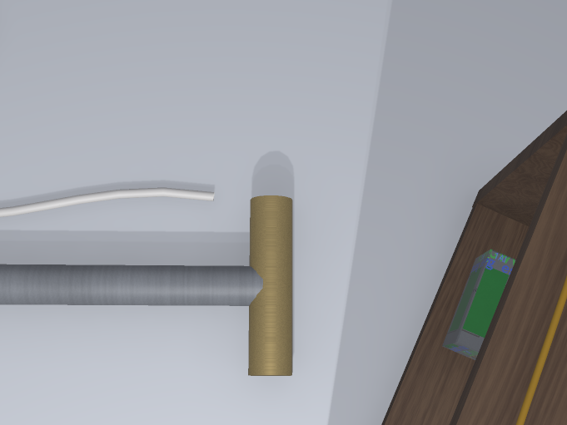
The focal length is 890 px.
**Please compute the straight-line distance between the hammer located at (171, 285) and the spot at pixel (27, 303). Use m. Tell me briefly.**
Around 0.090 meters, point to point.

**Please compute the straight-line distance between the spot at pixel (199, 279) and the spot at pixel (315, 373). Use m. Tell me briefly.**
Around 0.095 meters, point to point.

**Please compute the straight-line distance between the spot at pixel (470, 264) and the spot at pixel (490, 217). Use m. Tell me briefly.**
Around 0.034 meters, point to point.

**Please compute the straight-line distance between the spot at pixel (455, 268) and the spot at pixel (12, 21). Use m. Tell me briefly.**
Around 0.336 meters, point to point.

**Tell me the distance from the viewpoint to the spot at pixel (315, 373). Use m. Tell me briefly.**
Roughly 0.555 meters from the viewpoint.

